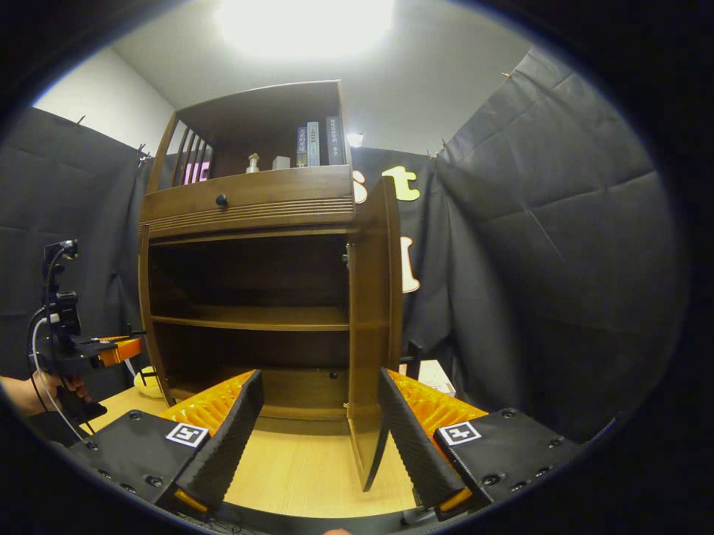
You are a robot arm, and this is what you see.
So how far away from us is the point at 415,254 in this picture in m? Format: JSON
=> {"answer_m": 1.23}
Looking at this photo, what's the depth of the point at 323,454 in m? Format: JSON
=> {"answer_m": 0.41}
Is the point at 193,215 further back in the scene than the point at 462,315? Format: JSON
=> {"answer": false}
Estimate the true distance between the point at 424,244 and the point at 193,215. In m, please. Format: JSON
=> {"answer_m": 1.10}
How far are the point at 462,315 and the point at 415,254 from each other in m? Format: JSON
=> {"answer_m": 0.43}
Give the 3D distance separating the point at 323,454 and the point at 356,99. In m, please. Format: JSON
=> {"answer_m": 2.17}
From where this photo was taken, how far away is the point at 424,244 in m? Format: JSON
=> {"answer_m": 1.26}
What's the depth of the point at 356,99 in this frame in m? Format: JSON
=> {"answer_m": 1.37}
